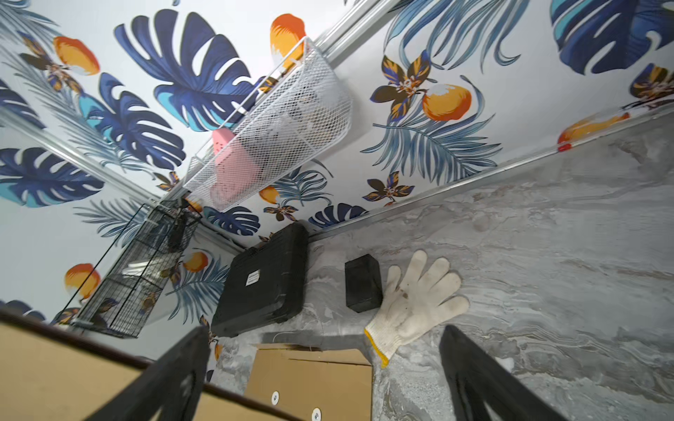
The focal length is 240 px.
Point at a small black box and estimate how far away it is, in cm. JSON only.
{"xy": [362, 282], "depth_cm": 51.9}
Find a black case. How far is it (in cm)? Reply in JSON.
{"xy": [266, 281], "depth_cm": 71.2}
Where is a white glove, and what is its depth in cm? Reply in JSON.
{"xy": [415, 295], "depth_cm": 46.8}
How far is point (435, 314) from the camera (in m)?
0.43
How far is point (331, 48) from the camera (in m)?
0.38
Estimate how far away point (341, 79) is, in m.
0.44
